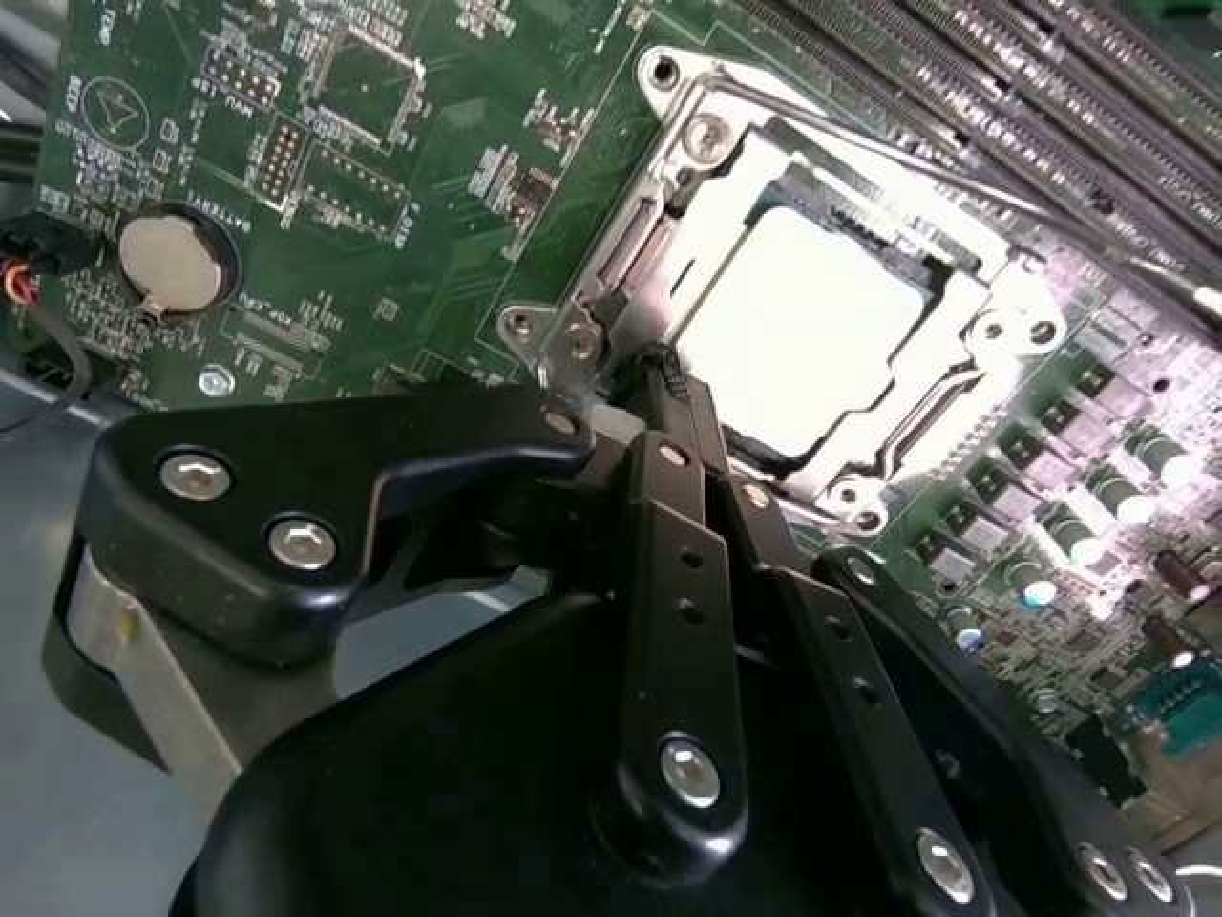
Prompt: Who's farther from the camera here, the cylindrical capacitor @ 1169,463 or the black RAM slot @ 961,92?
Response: The cylindrical capacitor

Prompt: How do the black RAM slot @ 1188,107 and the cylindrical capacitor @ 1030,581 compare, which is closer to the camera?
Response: The black RAM slot

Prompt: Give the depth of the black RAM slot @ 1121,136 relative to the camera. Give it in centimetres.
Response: 13.8 cm

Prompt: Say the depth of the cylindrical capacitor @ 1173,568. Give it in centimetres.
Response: 18.3 cm

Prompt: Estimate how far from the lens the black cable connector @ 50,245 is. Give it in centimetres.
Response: 14.3 cm

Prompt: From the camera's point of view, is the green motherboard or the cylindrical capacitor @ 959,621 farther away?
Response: The cylindrical capacitor

